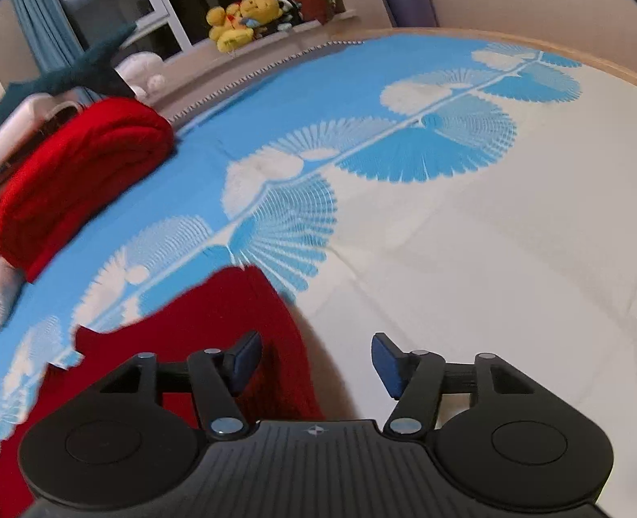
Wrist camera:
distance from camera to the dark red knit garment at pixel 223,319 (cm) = 20.3
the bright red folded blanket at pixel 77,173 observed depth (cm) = 52.4
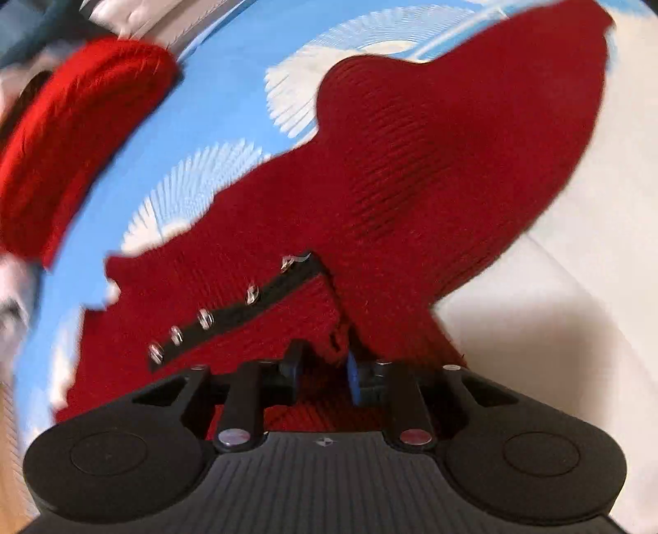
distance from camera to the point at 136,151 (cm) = 43.7
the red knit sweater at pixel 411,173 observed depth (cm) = 15.6
